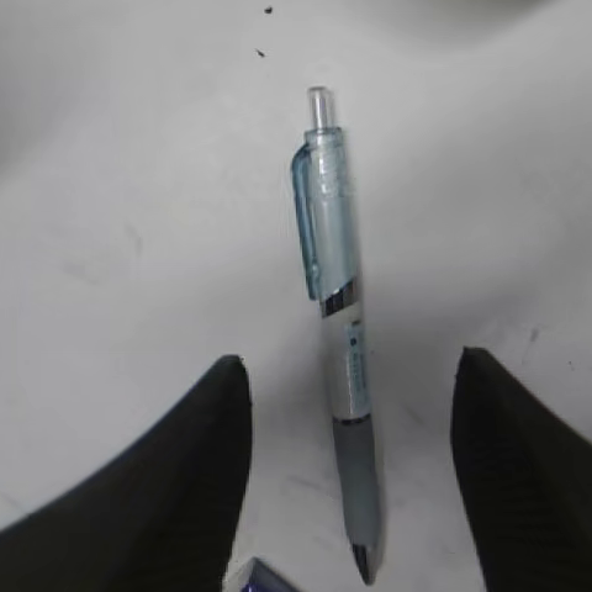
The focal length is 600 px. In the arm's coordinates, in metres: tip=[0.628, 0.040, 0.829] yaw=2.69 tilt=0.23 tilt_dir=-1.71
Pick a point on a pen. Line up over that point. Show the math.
Pen: at (338, 321)
Where the gripper would land: (361, 334)
Offset right in the picture ≈ -0.006 m
Offset up in the picture ≈ 0.004 m
Picture right, in the arm's axes = (cos(yaw), sin(yaw)) = (cos(2.69), sin(2.69)) = (-0.900, 0.436)
Picture up, in the arm's axes = (-sin(yaw), cos(yaw)) = (-0.436, -0.900)
Move = offset right · picture right + offset up · picture up = -0.006 · (-0.900, 0.436) + 0.004 · (-0.436, -0.900) = (0.004, -0.006) m
Target = tip + move = (0.628, 0.040) + (0.004, -0.006) = (0.632, 0.034) m
Distance to move = √(0.004² + (-0.006)²) = 0.007 m
Lined up already (within 0.02 m)? 0.007 < 0.02, so yes
